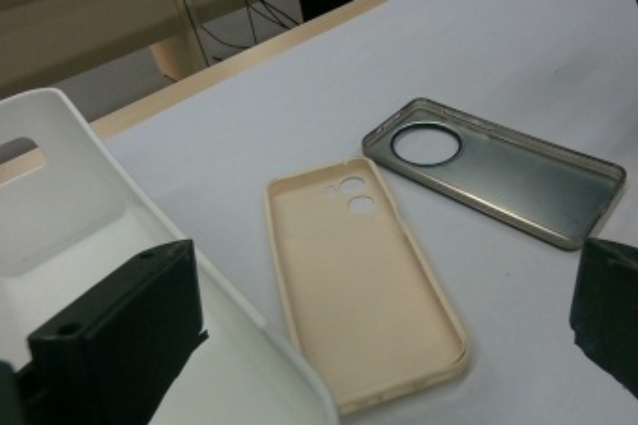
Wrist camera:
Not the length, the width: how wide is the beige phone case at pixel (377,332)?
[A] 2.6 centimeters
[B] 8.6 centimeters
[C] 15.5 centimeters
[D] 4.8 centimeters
B
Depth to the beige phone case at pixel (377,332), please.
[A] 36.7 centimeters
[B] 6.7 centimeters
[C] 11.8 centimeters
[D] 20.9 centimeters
D
